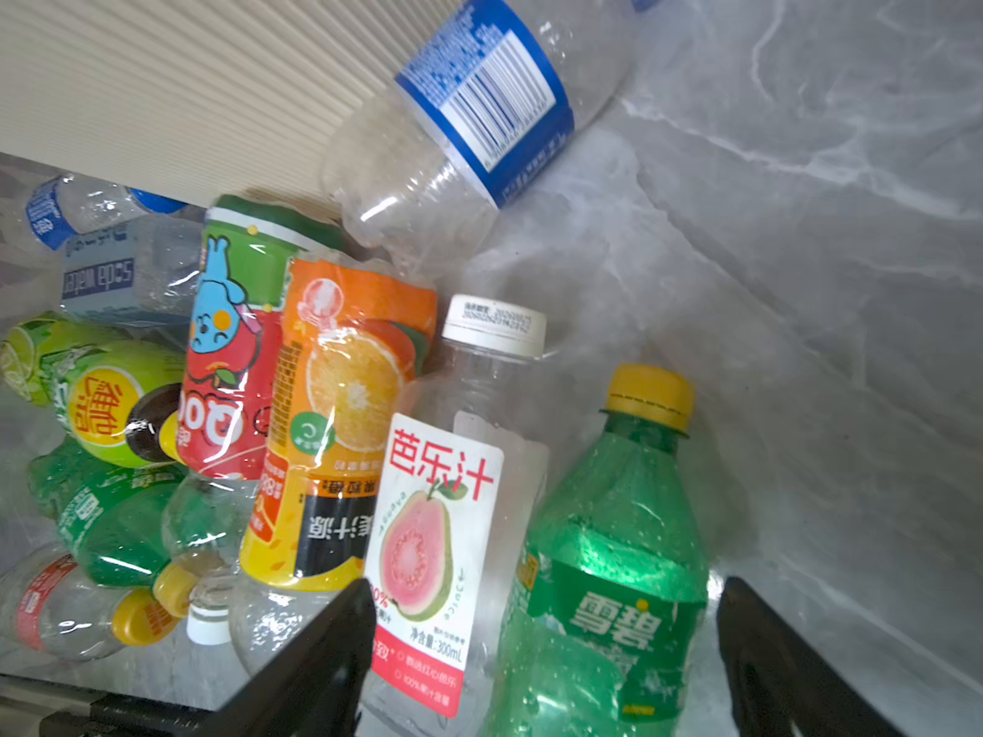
After the wrist spins the camera half a turn around its viewing axis, where would the yellow cap at pixel (x=650, y=392) be relative to the white cap at pixel (x=487, y=323): right or left?
=> Left
After turning the image 90 degrees counterclockwise, is the yellow cap at pixel (x=650, y=392) below or above the white cap at pixel (x=487, y=323)?
=> Above
If a point cloud filter discards everything nearer than a cutoff distance, which of the red label at pixel (x=57, y=572) or the yellow cap at pixel (x=650, y=392) could survive while the other is cut?
=> The red label
Is `depth(the red label at pixel (x=57, y=572)) - depth(the yellow cap at pixel (x=650, y=392))` positive or negative?
=> Positive
